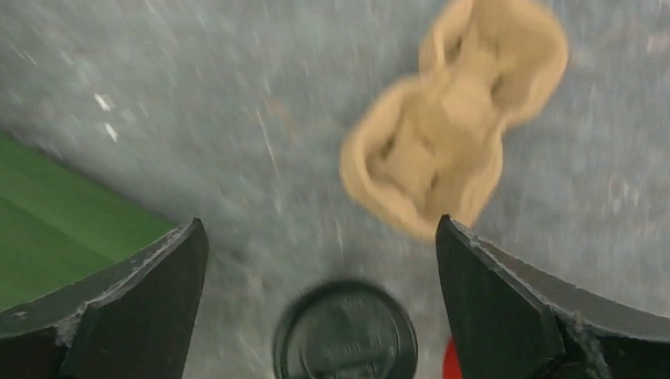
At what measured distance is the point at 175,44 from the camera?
1.277 ft

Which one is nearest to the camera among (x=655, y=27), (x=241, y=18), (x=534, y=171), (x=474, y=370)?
(x=474, y=370)

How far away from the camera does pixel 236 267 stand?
376mm

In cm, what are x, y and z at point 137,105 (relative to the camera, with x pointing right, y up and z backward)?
(-15.8, 6.7, -37.6)

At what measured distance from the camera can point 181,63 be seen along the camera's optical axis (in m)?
0.389

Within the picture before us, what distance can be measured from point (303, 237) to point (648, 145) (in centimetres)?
35.9

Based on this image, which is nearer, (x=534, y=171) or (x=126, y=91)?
(x=126, y=91)

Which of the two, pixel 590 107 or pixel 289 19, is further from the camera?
pixel 590 107

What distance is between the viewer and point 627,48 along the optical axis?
0.489 metres

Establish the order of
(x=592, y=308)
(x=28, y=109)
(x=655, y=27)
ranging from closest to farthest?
(x=592, y=308) → (x=28, y=109) → (x=655, y=27)

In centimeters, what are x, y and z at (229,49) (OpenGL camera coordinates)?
(-8.9, 11.9, -39.9)

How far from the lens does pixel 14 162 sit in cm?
30.7

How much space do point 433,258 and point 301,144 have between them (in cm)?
14.9

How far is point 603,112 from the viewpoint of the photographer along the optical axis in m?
0.471

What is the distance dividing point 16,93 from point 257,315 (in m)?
0.253

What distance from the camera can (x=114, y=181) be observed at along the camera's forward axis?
0.365 meters

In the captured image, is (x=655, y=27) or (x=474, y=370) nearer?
(x=474, y=370)

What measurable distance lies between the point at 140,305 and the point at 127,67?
0.334 meters

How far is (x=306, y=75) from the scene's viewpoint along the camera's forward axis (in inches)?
16.15

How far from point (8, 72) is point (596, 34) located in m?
0.537

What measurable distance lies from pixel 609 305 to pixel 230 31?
14.91 inches

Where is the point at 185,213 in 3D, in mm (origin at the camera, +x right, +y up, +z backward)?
(-118, -19, -373)

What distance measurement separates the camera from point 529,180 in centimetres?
44.2
